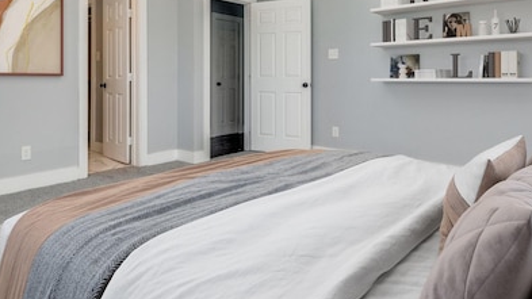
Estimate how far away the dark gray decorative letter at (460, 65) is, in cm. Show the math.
Edges: (444, 69), (473, 69)
Real size ≈ 28.7 cm
Apparent size = 473 - 444 = 29 px
Focal length ≈ 410 px
Distance = focal length × real size / apparent size = 410 × 28.7 / 29 = 405.8 cm
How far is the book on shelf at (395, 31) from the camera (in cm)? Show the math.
Edges: (381, 30), (413, 30)
Real size ≈ 34.2 cm
Apparent size = 413 - 381 = 32 px
Distance = focal length × real size / apparent size = 410 × 34.2 / 32 = 438.2 cm
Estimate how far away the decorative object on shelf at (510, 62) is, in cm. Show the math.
Edges: (509, 50), (509, 77)
Real size ≈ 24.5 cm
Apparent size = 77 - 50 = 27 px
Distance = focal length × real size / apparent size = 410 × 24.5 / 27 = 372.0 cm
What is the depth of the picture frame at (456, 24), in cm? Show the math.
Edges: (442, 25), (471, 25)
Real size ≈ 28.0 cm
Apparent size = 471 - 442 = 29 px
Distance = focal length × real size / apparent size = 410 × 28.0 / 29 = 395.9 cm
